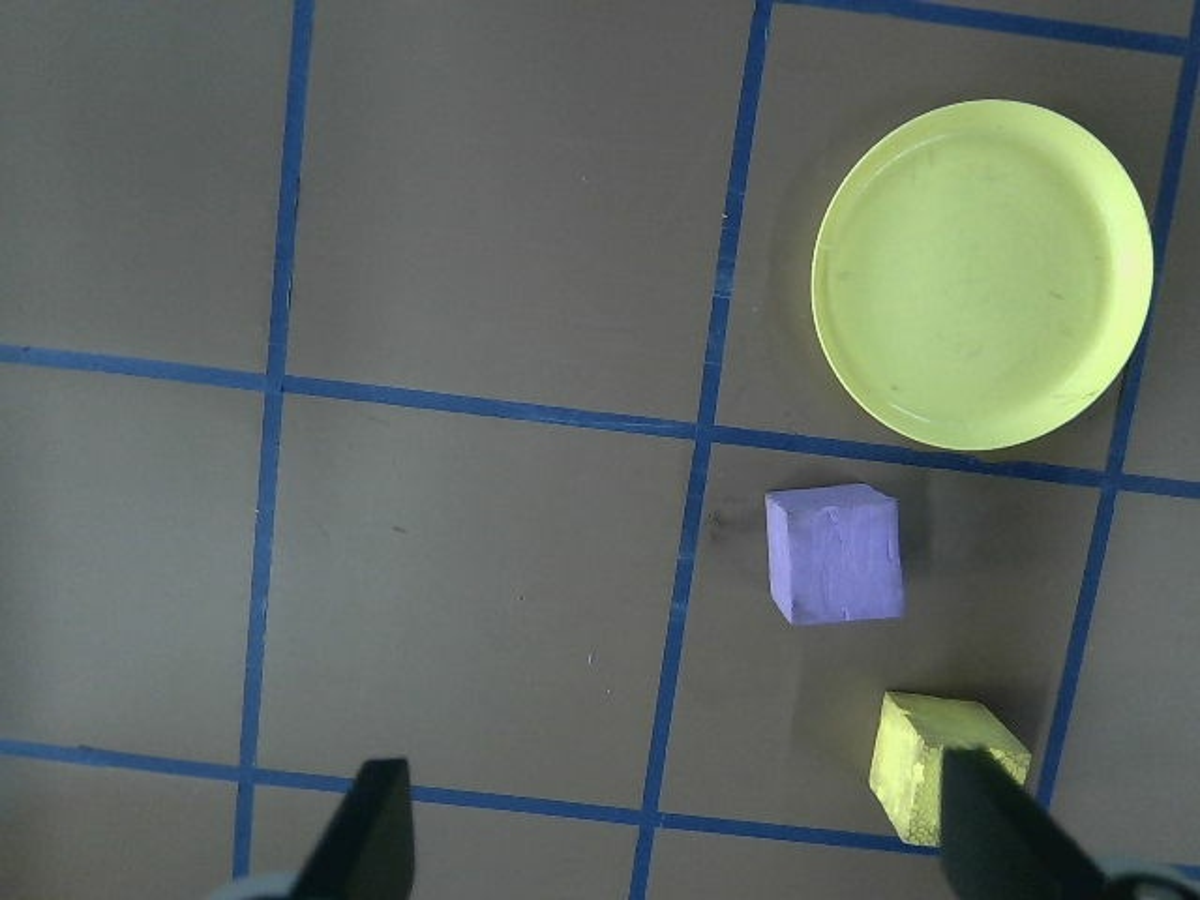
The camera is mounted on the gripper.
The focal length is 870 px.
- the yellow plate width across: 7.2 in
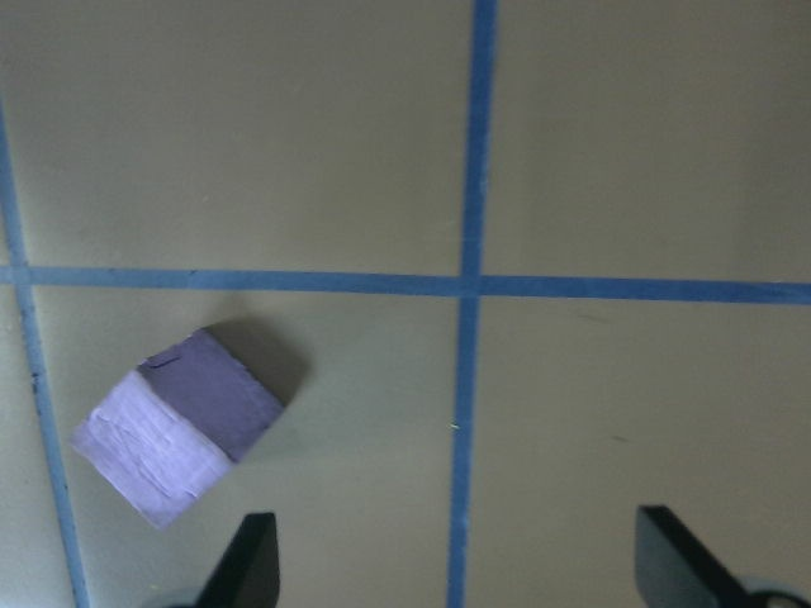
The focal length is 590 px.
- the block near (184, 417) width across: 3.1 in
